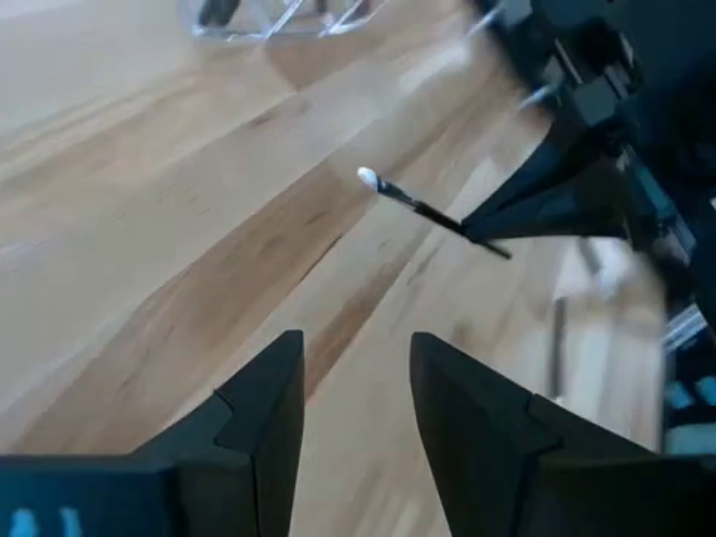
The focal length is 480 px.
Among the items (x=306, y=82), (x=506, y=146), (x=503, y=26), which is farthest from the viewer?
(x=503, y=26)

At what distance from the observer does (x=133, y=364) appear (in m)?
0.188

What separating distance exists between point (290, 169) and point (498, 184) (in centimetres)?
24.3

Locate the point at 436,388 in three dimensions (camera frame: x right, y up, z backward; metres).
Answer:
(0.014, -0.022, -0.089)

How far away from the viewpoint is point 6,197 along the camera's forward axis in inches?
6.96

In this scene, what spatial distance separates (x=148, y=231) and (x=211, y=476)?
196 mm

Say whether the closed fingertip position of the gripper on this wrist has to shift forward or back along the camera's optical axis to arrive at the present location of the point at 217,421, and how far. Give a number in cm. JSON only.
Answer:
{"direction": "back", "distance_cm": 4.7}

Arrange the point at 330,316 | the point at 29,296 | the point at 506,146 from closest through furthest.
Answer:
the point at 29,296 → the point at 330,316 → the point at 506,146

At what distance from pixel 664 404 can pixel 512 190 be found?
1.382 feet

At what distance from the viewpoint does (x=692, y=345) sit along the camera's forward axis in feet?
2.245

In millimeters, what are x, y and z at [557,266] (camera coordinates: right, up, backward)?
(190, 2, -478)

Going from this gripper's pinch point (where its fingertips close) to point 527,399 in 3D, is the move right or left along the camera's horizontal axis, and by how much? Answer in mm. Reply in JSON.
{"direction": "right", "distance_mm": 24}

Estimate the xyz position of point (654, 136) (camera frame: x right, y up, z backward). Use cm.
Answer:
(12.0, 5.4, -20.6)

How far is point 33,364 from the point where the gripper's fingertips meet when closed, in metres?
0.131

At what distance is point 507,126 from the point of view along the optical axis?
521 millimetres

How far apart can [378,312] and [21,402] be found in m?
0.187

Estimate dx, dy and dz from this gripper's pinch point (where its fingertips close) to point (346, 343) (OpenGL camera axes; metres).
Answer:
(-0.008, -0.021, -0.158)

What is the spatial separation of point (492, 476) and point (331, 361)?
0.190 meters

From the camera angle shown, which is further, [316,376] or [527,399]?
[316,376]

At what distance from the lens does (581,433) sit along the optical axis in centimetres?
6.5

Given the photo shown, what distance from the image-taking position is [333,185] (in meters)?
0.306

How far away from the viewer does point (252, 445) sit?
0.058m

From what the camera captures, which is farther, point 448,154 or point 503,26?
point 503,26

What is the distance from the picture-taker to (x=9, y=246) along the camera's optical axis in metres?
0.172

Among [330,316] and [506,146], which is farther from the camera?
[506,146]

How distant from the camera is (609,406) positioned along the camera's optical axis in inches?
17.61

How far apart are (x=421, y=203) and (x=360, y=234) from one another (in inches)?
2.64
